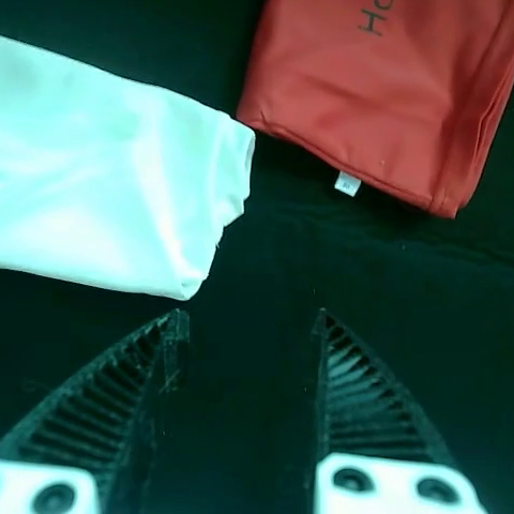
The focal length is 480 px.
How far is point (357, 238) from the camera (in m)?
0.322
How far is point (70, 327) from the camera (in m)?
0.293
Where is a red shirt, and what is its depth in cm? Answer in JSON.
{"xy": [390, 96], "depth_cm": 30.4}
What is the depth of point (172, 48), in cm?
31.0
